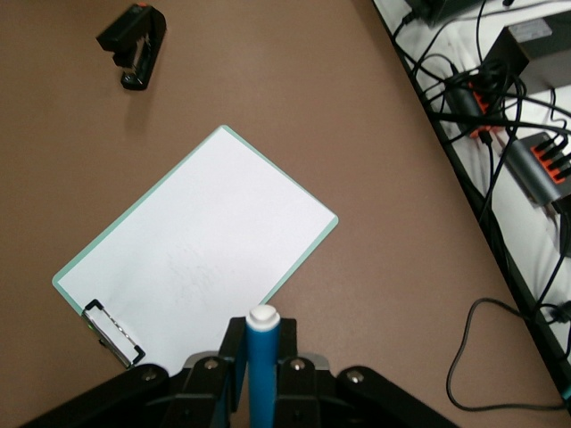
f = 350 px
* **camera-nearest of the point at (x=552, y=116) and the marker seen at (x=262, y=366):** marker seen at (x=262, y=366)
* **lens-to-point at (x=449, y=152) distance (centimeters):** 50.0
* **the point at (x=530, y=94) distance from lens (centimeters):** 51.7
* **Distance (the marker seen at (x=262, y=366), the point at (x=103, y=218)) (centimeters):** 39.5
